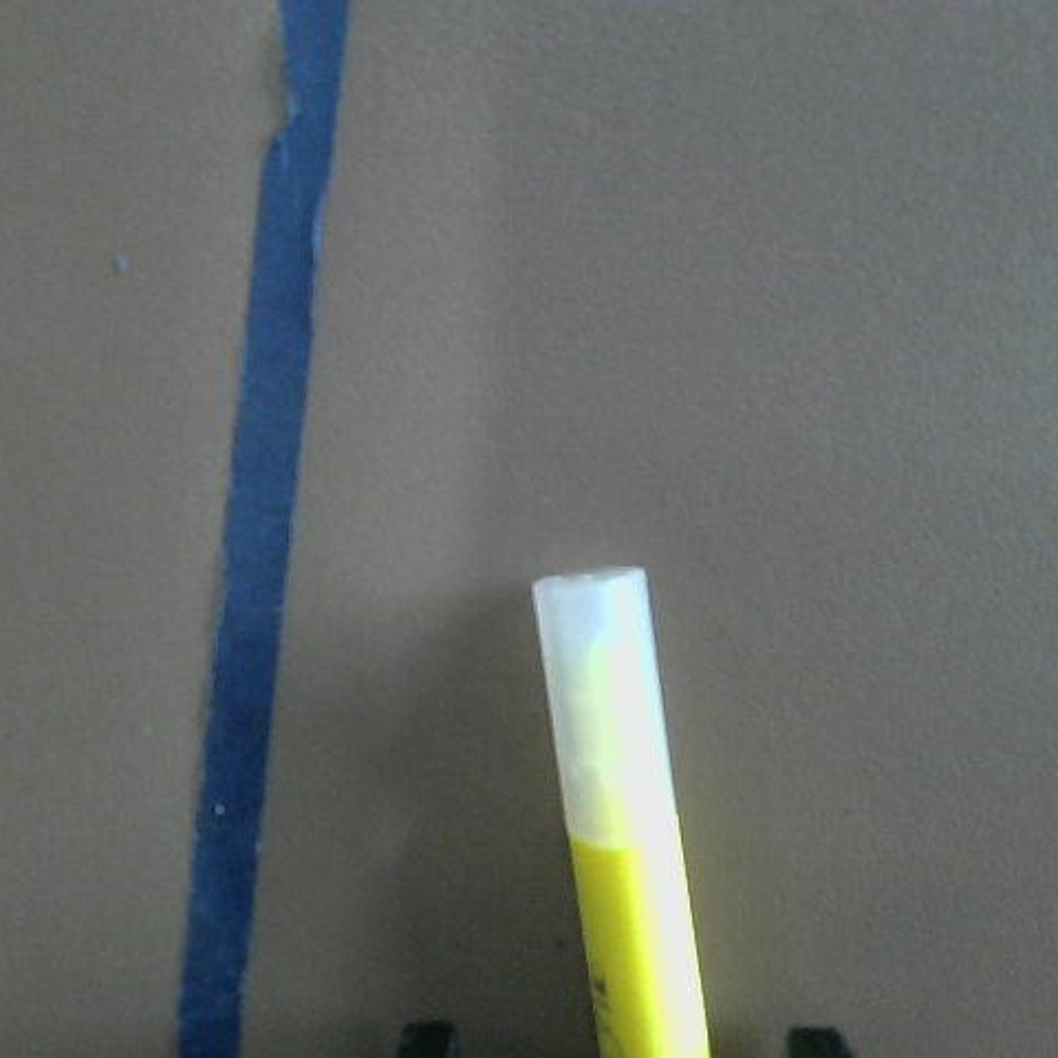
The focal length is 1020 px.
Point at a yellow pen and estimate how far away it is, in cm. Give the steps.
Pixel: (594, 616)
Opposite edges: (566, 824), (676, 810)
Size in pixels = √((676 - 566)² + (824 - 810)²) = 111 px
Physical size ≈ 1.5 cm
Distance from the camera = focal length × physical size / size in pixels = 1020 × 1.5 / 111 = 13.8 cm
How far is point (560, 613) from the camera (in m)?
0.14
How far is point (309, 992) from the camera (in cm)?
15.3
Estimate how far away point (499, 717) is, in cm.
14.9
